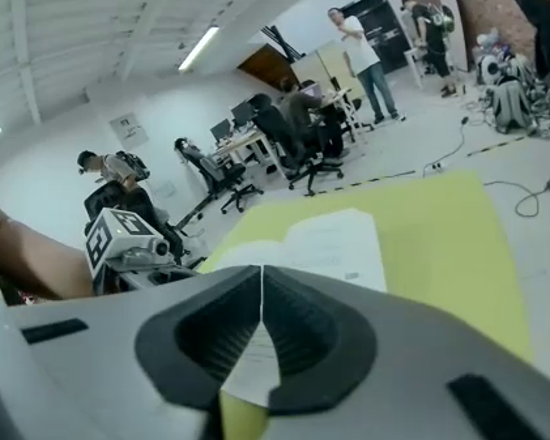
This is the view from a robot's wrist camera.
> What's the distance to pixel (93, 122) from the camera position? Don't use digits.
two hundred twelve centimetres
> Give me the range from the camera to pixel (365, 109). Don't use digits.
three hundred thirty-nine centimetres
> Need the camera-distance difference: pixel (427, 73) minus pixel (349, 165). Don't use digits.
one hundred six centimetres
